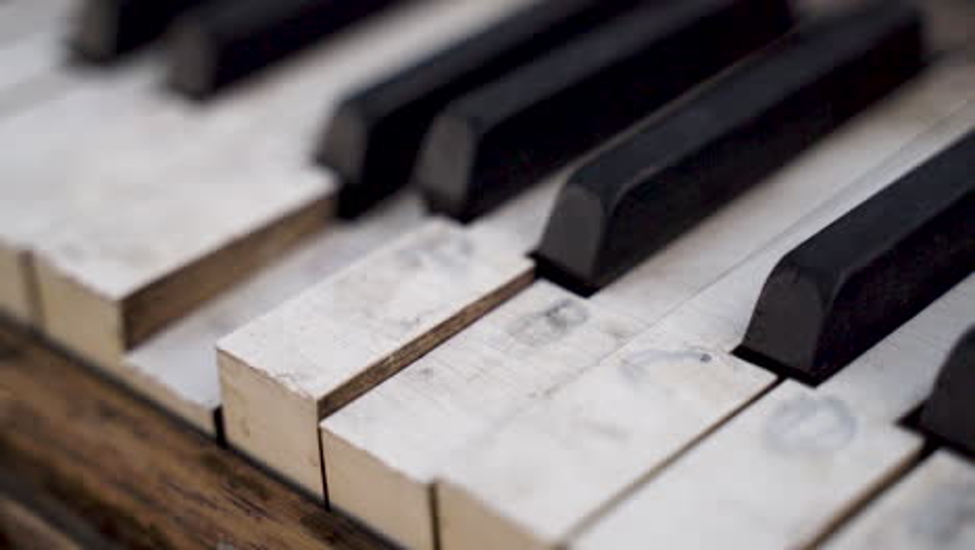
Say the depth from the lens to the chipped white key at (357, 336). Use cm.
Its depth is about 37.3 centimeters.

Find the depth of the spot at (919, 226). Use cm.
It's roughly 36.4 centimeters from the lens.

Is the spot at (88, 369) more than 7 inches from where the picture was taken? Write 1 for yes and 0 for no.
1

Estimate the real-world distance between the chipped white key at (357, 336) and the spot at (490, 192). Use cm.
Estimated: 4.8 centimeters.

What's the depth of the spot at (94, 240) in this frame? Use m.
Roughly 0.414 meters.

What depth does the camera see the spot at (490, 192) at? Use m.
Depth: 0.408 meters.

